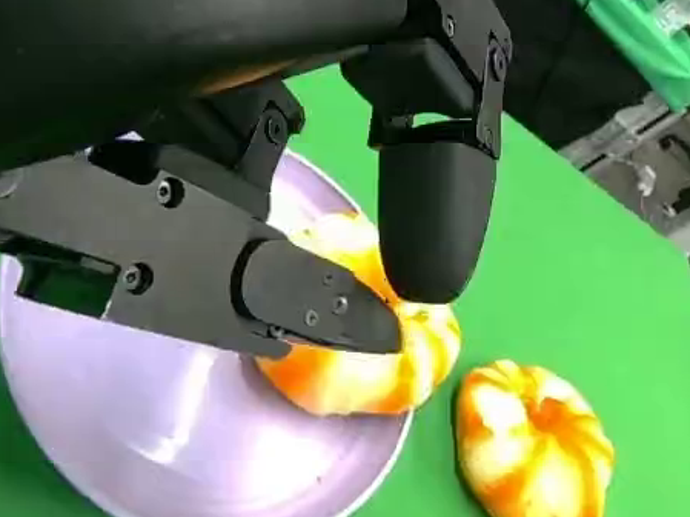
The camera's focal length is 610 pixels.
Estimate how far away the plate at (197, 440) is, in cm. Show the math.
Physical size ≈ 14.7 cm
Edges: (4, 367), (358, 506)
Size in the image = √((358 − 4)² + (506 − 367)²) = 380 px
Depth = focal length × physical size ÷ size in the image = 610 × 14.7 ÷ 380 = 23.6 cm
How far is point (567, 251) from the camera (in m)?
0.544
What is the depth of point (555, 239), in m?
0.540
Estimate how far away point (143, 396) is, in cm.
24.5
